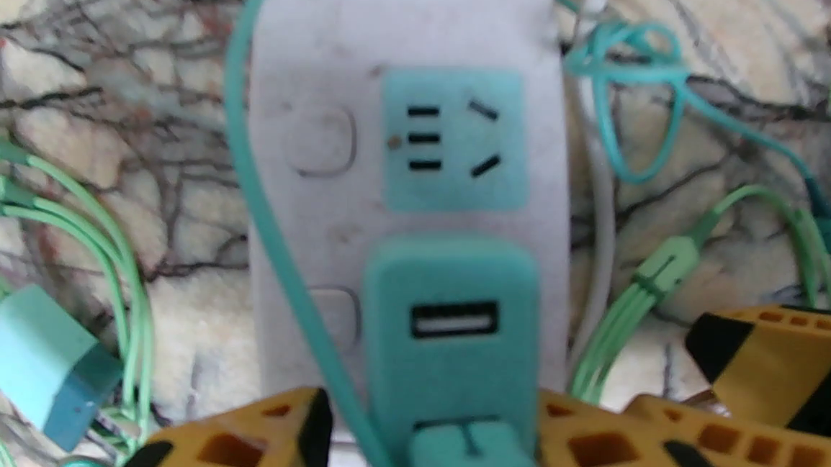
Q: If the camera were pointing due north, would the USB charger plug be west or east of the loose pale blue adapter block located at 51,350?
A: East.
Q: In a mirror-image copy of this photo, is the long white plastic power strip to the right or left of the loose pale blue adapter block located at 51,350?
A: Left.
